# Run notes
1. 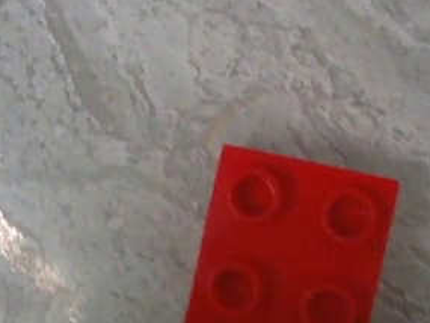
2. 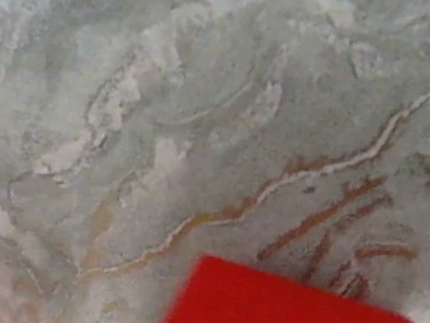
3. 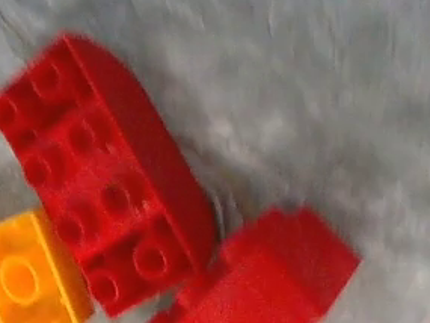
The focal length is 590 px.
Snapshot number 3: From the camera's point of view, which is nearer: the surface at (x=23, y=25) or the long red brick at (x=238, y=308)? The long red brick at (x=238, y=308)
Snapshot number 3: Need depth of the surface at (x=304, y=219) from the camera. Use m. 0.132 m
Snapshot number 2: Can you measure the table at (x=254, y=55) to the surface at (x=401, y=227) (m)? 0.031 m
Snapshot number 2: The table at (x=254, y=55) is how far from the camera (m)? 0.078 m
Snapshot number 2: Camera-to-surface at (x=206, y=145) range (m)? 0.085 m
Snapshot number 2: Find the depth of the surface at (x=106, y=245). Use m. 0.097 m
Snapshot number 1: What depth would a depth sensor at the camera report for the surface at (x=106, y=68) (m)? 0.127 m
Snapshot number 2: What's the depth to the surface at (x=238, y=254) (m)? 0.090 m
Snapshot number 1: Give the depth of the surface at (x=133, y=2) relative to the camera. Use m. 0.127 m
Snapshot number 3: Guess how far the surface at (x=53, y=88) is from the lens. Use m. 0.139 m
